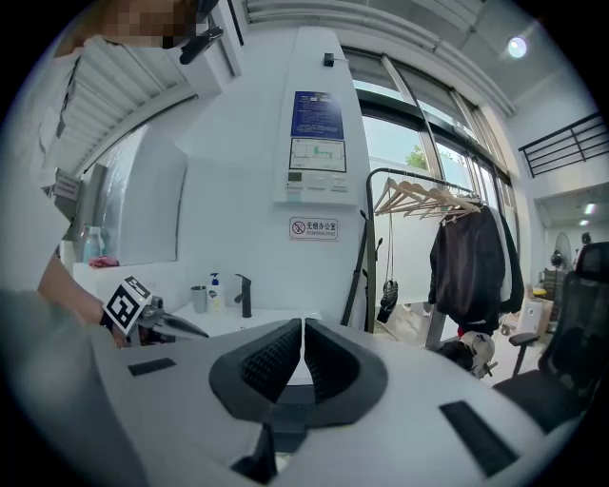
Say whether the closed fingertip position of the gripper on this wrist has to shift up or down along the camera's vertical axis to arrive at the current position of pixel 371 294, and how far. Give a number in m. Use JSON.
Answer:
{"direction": "down", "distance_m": 0.156}

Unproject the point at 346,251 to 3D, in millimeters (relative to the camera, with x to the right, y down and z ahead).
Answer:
(221, 28, 730)

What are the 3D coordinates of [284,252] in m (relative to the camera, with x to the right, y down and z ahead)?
(-0.100, 0.032, 0.725)

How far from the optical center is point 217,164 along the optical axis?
72.1 centimetres

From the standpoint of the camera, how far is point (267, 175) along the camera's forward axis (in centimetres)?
72.8

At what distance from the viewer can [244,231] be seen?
0.721 metres

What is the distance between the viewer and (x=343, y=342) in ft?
0.233

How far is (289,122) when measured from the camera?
70.1cm

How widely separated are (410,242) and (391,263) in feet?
0.871

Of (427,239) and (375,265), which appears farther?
(427,239)

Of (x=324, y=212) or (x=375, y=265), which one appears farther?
(x=324, y=212)

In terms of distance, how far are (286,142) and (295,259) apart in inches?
25.64

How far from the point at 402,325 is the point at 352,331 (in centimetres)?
174.7

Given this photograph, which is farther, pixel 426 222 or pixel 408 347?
pixel 426 222

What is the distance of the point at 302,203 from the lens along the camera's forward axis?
27.51 inches

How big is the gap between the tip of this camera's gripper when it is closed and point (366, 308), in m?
0.625

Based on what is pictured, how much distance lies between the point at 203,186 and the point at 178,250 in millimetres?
413

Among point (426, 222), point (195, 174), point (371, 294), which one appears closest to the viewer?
point (371, 294)

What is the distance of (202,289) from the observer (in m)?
0.571

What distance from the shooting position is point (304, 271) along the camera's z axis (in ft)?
2.378

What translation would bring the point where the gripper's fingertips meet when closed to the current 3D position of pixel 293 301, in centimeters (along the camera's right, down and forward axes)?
(-5.0, 23.3, 61.3)

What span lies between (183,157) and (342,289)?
124.0 cm

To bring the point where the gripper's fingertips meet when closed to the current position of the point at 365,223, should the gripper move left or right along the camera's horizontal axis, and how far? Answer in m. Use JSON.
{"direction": "right", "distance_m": 0.306}

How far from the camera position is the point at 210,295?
0.574m

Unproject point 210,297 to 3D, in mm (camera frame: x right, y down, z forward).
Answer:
(-432, 235, 573)

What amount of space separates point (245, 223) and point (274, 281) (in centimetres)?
34.2

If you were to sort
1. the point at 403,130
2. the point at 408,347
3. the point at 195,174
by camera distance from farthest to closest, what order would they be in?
the point at 403,130, the point at 195,174, the point at 408,347
